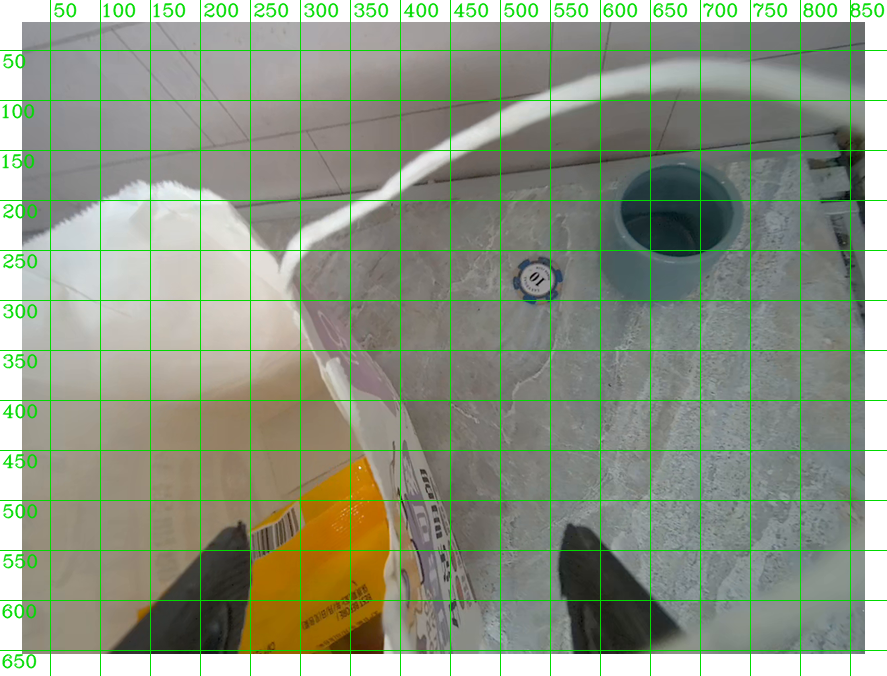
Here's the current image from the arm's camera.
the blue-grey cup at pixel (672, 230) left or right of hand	right
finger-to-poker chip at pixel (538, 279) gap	0.310 meters
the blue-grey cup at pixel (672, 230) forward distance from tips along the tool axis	0.272 meters
